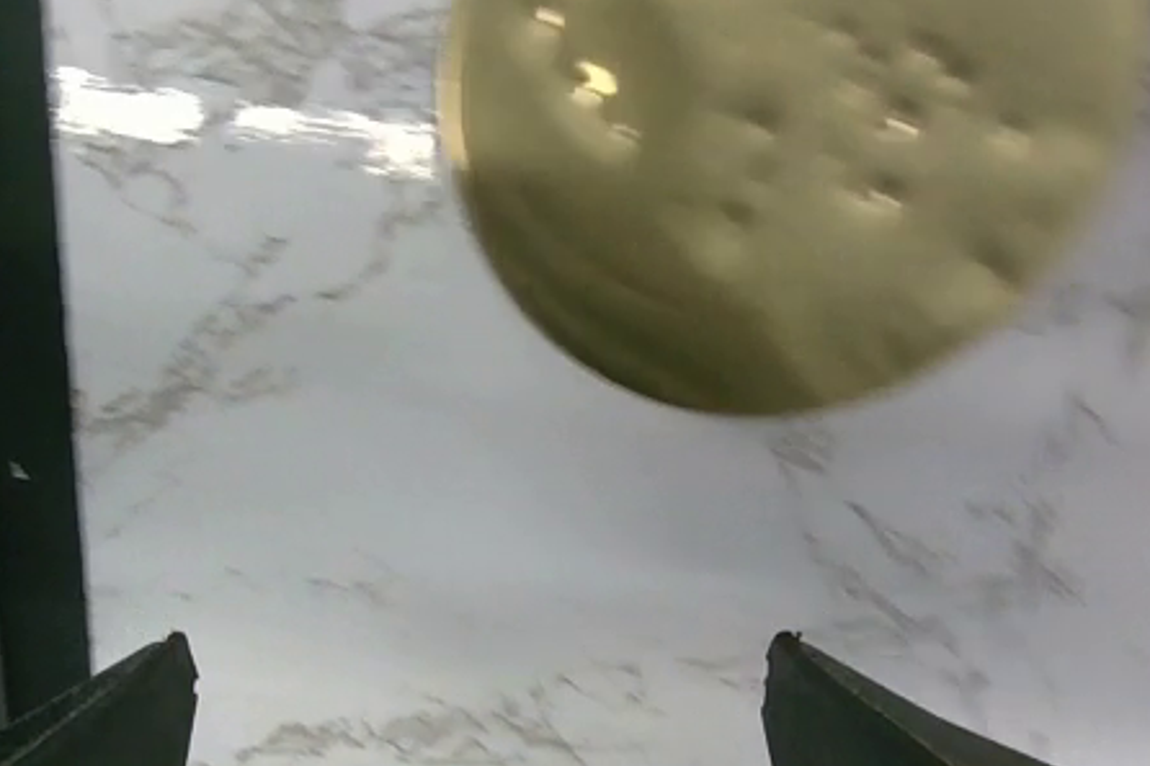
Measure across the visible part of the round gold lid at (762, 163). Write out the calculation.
Real span ≈ 7.9 cm
Edge pixels: (455, 163), (1112, 163)
Span in the image = 1112 - 455 = 657 px
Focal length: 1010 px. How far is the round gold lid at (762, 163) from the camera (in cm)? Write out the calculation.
Distance from the camera = focal length · real span / span in the image = 1010 · 7.9 / 657 = 12.1 cm
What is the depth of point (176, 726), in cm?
14.1
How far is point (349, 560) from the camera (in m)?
0.239
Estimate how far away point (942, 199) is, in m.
0.122
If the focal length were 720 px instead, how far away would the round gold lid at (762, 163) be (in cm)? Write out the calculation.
Distance from the camera = focal length · real span / span in the image = 720 · 7.9 / 657 = 8.7 cm
